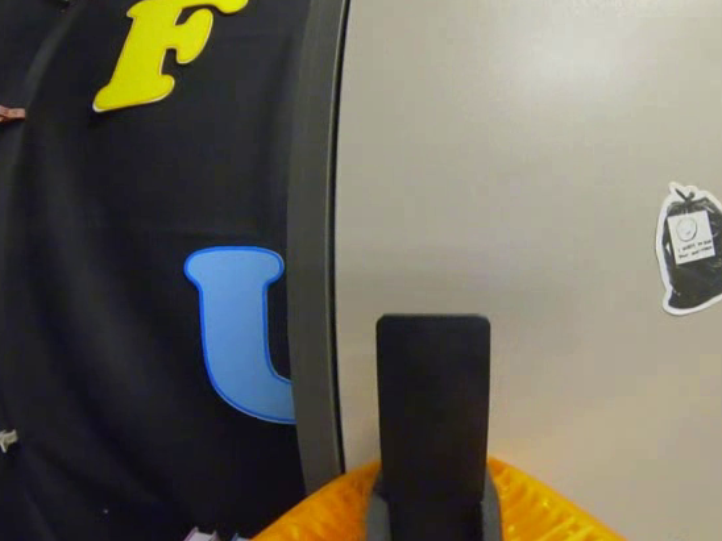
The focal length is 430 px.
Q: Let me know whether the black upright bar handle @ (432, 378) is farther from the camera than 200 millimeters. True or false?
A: False
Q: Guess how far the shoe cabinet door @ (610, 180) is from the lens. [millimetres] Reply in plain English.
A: From the lens, the shoe cabinet door @ (610, 180) is about 146 millimeters away.
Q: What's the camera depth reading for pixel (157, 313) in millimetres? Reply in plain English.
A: The camera sees pixel (157, 313) at a depth of 627 millimeters.
